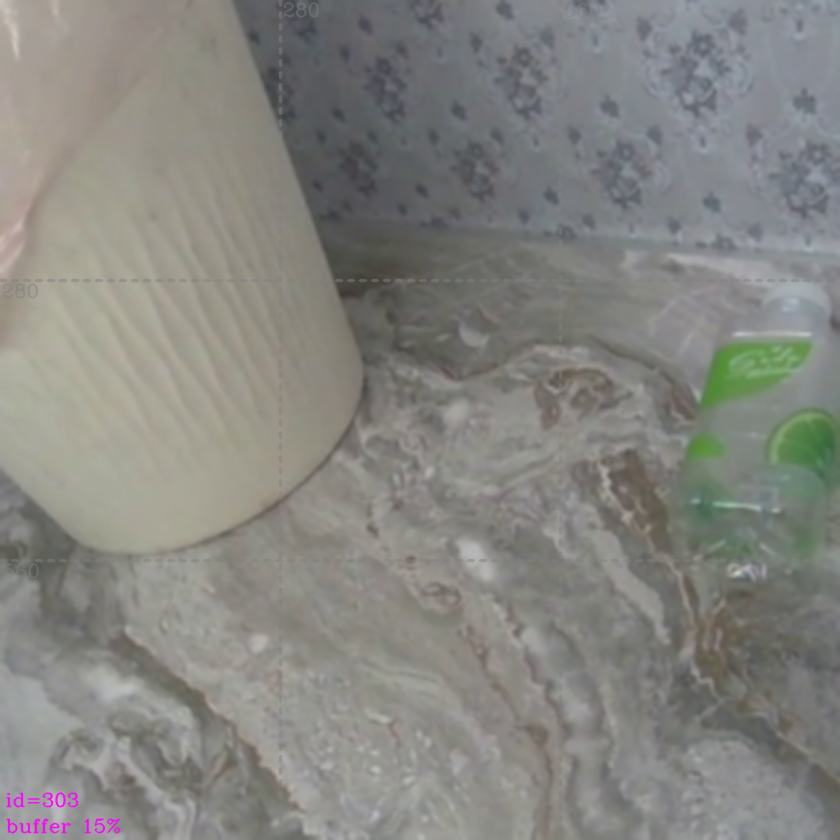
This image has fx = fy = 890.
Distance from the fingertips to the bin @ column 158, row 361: 35.5 centimetres.
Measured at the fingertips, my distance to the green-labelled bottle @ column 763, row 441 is 29.2 centimetres.
